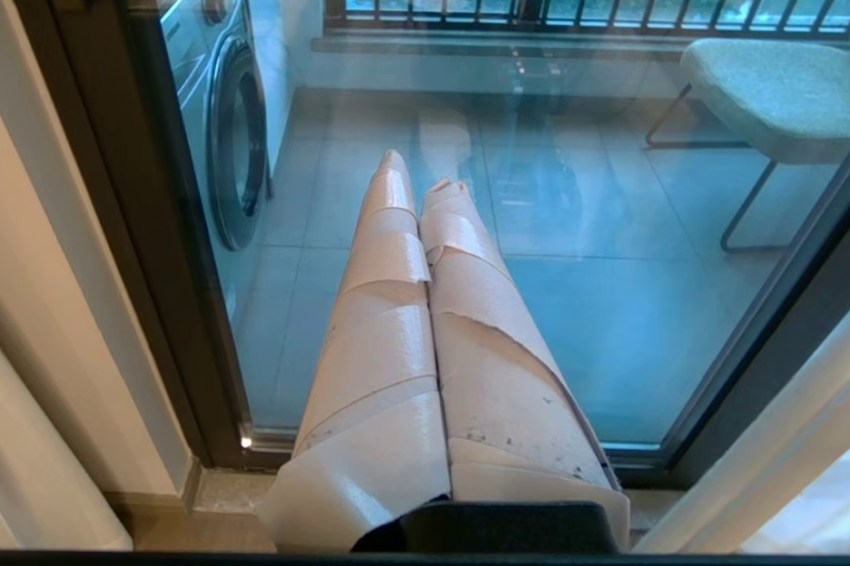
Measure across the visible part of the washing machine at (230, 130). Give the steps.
Physical size ≈ 10.2 cm
Edge pixels: (187, 139), (265, 124)
Size in the image = √((265 − 187)² + (139 − 124)²) = 79 px
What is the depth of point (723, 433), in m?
1.080
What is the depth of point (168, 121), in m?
0.705
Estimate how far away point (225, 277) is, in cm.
89.9
